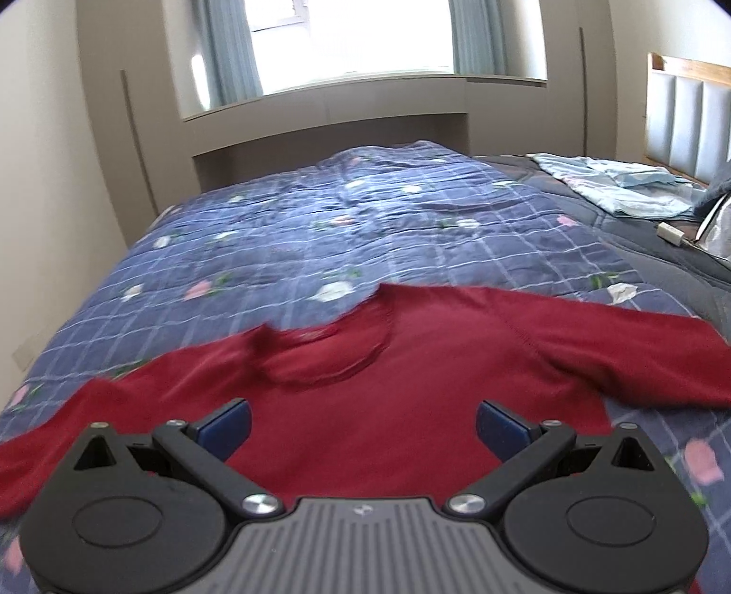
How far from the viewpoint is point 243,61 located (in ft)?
5.241

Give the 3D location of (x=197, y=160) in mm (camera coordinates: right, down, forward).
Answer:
(-838, -693, 1533)

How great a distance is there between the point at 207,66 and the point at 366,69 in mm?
934

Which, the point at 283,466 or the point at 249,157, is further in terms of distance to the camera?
the point at 249,157

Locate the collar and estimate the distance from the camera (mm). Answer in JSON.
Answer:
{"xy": [323, 363], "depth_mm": 341}

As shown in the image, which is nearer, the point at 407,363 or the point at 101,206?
the point at 407,363

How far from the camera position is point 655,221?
651 mm

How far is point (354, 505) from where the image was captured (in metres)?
0.058

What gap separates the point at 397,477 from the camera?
0.229 meters

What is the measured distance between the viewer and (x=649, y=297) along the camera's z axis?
0.360m

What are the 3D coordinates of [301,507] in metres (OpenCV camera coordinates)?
(-0.012, 0.039, 0.057)

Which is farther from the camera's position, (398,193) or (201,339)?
(398,193)

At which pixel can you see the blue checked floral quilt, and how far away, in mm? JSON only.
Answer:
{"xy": [384, 225], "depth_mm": 625}

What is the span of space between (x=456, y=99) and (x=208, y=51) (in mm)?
1416

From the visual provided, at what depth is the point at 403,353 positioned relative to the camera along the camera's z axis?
33.0cm

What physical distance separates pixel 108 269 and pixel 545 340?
74.00 inches

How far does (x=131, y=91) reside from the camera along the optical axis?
1.228m

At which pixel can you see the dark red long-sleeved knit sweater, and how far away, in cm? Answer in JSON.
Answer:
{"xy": [408, 391], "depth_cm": 28.7}

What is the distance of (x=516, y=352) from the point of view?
0.301m

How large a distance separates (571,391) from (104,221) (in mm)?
1974
